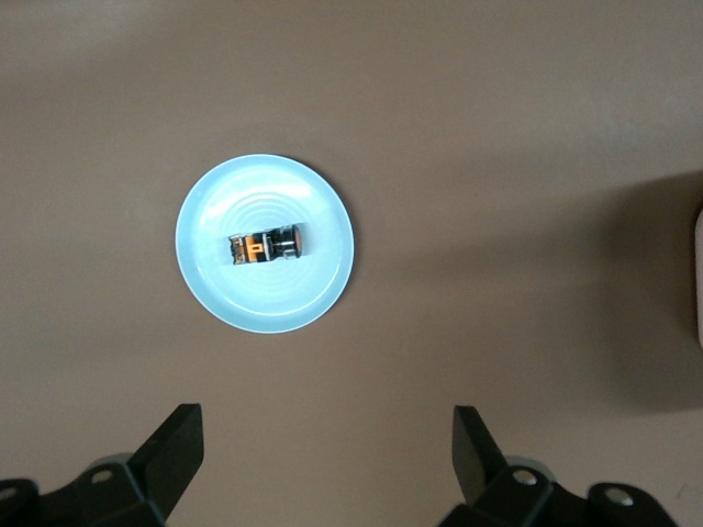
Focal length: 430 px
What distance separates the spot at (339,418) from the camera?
The z-distance from the camera to the spot at (339,418) is 49.1 cm.
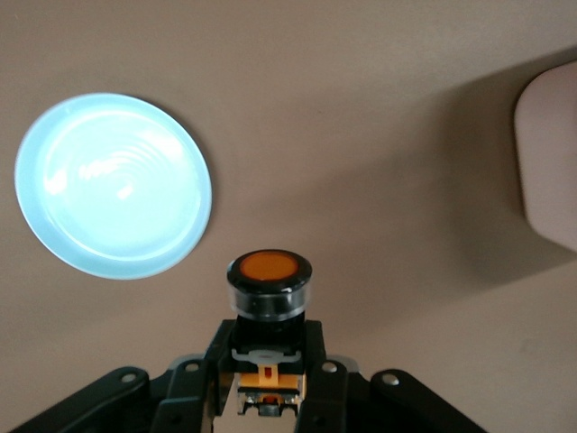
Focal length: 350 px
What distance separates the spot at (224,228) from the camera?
The z-distance from the camera to the spot at (224,228) is 38.6 cm.
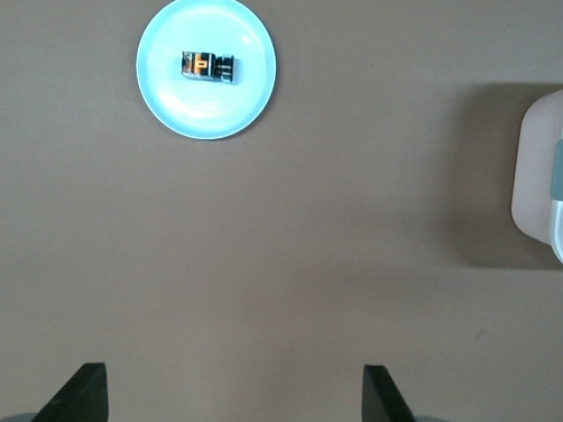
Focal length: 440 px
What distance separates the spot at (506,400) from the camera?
The z-distance from the camera to the spot at (506,400) is 66.6 cm.
